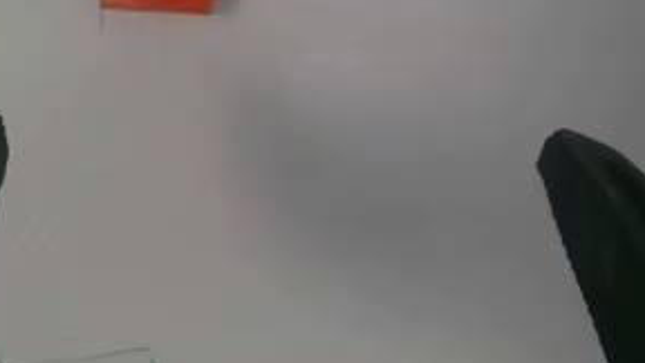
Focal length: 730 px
> Tell me the distance between the surface at (339,281) and the surface at (173,34).
1. 4.5 centimeters
2. 9.4 centimeters
3. 1.1 centimeters
4. 2.2 centimeters
2
> distance from camera to the surface at (417,88)?
1. 15.4 centimeters
2. 22.6 centimeters
2
> Distance of the surface at (339,281) from the lens?
1. 8.6 centimeters
2. 39.3 centimeters
3. 23.7 centimeters
4. 14.3 centimeters
3
> depth from camera for the surface at (117,166)
1. 21.4 centimeters
2. 86.1 centimeters
3. 42.9 centimeters
4. 172.8 centimeters
1
